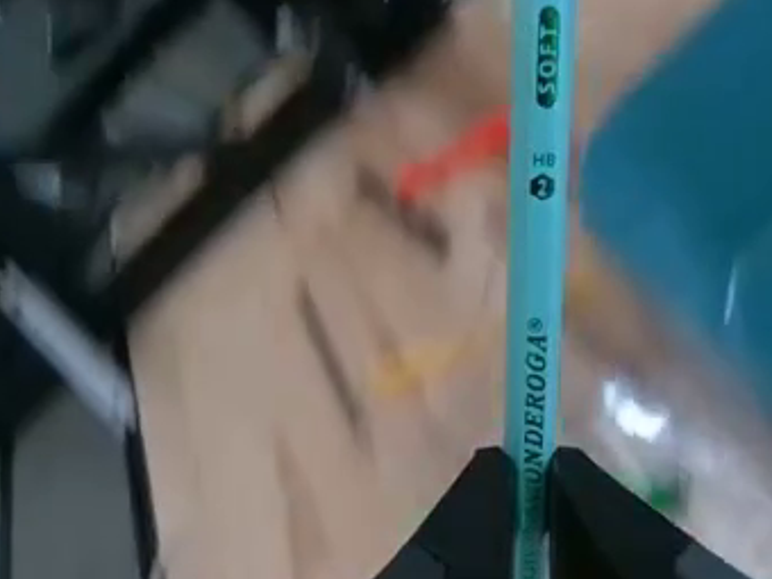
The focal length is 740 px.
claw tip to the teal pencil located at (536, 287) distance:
3 cm.
